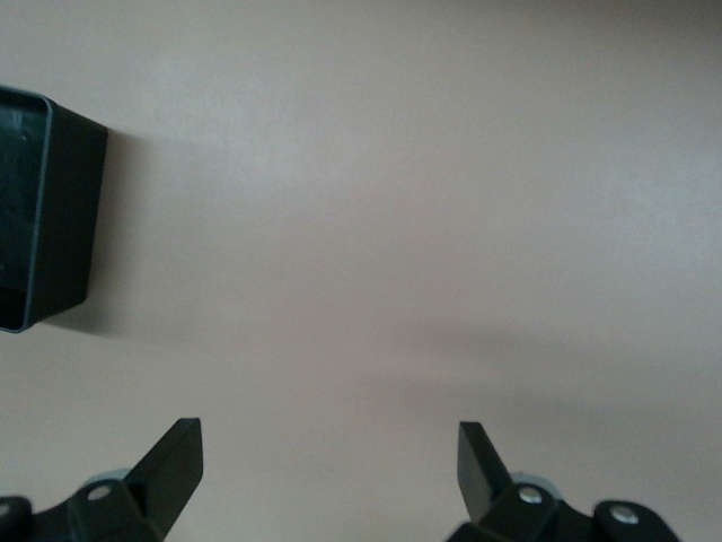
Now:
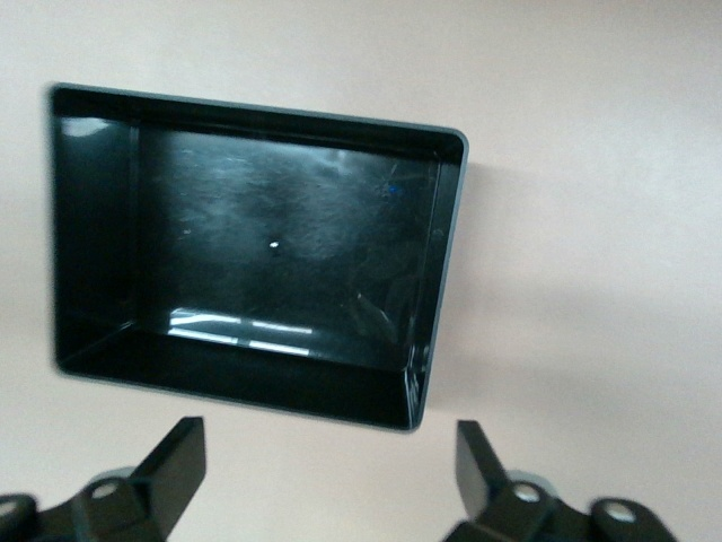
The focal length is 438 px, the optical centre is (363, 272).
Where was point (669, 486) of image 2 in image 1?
out of view
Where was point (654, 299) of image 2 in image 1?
out of view
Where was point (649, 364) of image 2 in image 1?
out of view
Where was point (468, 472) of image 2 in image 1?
on the gripper
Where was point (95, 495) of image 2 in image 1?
on the gripper
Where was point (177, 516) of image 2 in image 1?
on the gripper
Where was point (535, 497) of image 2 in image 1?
on the gripper
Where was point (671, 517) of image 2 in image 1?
out of view
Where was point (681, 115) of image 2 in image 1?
out of view
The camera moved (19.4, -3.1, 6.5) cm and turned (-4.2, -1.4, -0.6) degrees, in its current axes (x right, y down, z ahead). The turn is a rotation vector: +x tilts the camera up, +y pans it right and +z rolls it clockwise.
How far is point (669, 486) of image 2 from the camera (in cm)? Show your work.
Match in image 1: out of view, so can't triangulate
Estimated depth ≈ 45.9 cm
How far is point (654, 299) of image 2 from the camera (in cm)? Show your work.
Match in image 1: out of view, so can't triangulate
Estimated depth ≈ 42.2 cm
